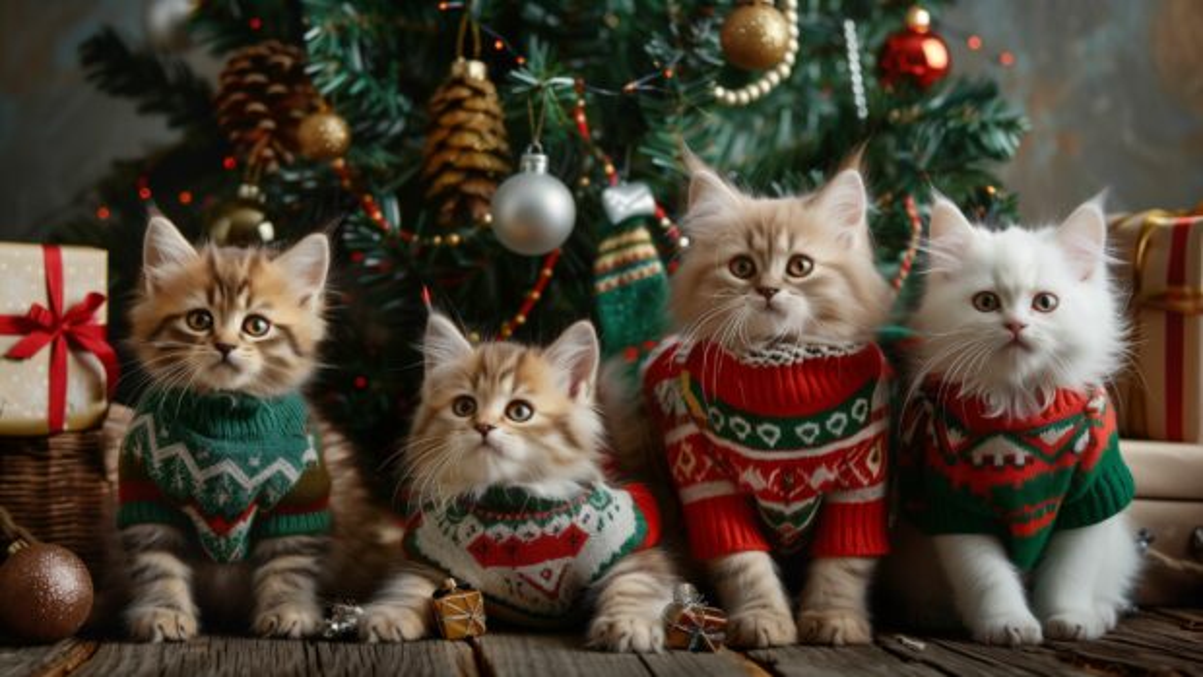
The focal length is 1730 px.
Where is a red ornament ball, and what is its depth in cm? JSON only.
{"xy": [914, 55], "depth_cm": 105.8}
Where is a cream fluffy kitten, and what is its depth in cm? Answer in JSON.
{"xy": [769, 324], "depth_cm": 86.0}
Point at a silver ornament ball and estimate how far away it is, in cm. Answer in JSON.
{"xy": [532, 208], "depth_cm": 96.4}
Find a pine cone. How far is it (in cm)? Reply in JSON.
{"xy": [464, 146], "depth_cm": 101.8}
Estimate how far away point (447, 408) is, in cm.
87.0
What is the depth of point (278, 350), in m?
0.88
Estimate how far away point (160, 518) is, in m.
0.86
